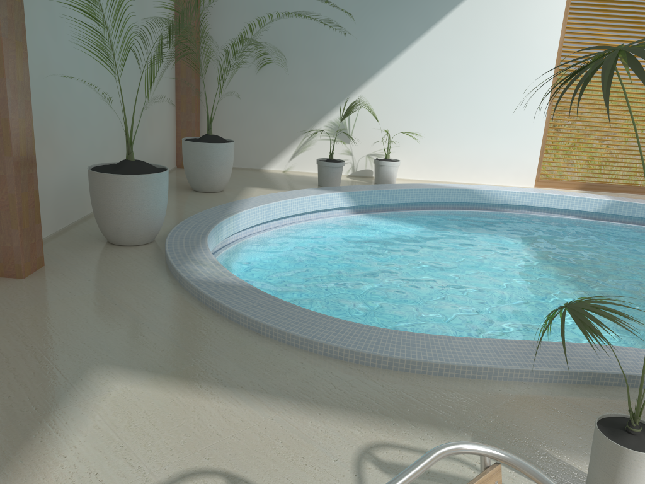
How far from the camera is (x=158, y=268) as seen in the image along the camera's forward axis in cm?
432

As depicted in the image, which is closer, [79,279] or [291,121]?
[79,279]

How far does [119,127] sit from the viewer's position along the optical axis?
632cm

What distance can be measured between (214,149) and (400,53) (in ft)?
11.3

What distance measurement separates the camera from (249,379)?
285cm

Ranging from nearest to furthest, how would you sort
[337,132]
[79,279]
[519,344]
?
[519,344]
[79,279]
[337,132]

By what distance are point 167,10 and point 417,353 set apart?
6.60 meters

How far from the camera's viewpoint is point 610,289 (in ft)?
17.4

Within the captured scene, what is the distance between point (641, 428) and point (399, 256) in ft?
12.9

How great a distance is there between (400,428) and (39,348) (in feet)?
6.44

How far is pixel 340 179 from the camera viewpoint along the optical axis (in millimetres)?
8063

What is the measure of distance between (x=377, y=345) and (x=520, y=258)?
11.7 feet

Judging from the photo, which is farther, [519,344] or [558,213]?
[558,213]

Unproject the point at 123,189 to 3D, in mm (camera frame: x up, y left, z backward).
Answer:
(427, 1619, -4537)

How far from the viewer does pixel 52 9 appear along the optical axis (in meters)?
4.67

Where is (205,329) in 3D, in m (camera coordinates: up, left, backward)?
(-0.53, 0.71, -3.36)

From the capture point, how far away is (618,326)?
4.47 m

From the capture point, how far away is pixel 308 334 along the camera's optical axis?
3199mm

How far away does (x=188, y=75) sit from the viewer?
833cm

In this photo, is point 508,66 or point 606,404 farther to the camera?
point 508,66

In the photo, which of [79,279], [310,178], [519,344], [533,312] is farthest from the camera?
[310,178]

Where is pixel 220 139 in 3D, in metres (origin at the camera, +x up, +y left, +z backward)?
(1.30, 1.29, -7.09)

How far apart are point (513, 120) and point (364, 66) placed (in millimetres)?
2476
